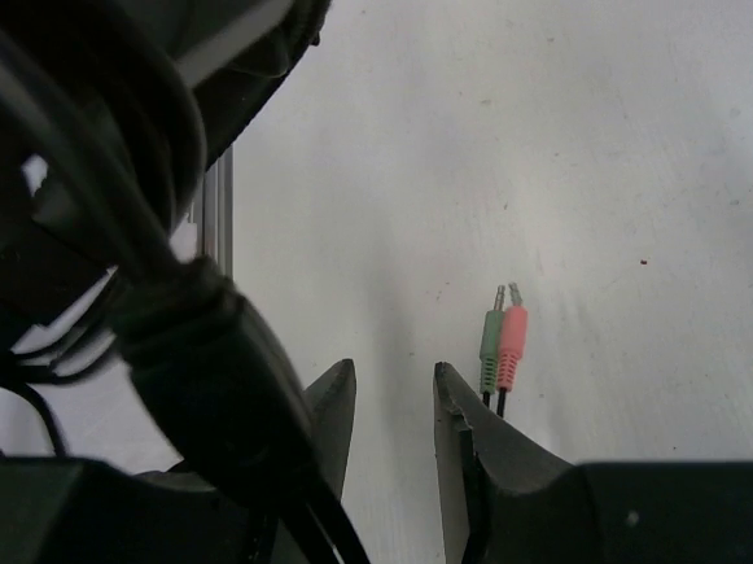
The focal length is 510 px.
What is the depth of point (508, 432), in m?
0.094
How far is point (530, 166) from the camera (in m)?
0.249
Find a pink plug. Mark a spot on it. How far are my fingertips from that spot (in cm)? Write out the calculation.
Where the fingertips would meet: pixel (393, 375), depth ≈ 14.9 cm
Pink plug: pixel (513, 329), depth ≈ 21.9 cm
Ahead = object depth - fingertip depth = 21.9 - 14.9 = 7.0 cm
Right of the fingertips ≈ 4.9 cm
Down from the fingertips ≈ -1.2 cm
Distance = √(ahead² + right² + down²) = √(7.0² + 4.9² + (-1.2)²) = 8.6 cm
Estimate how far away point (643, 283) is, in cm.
20.7
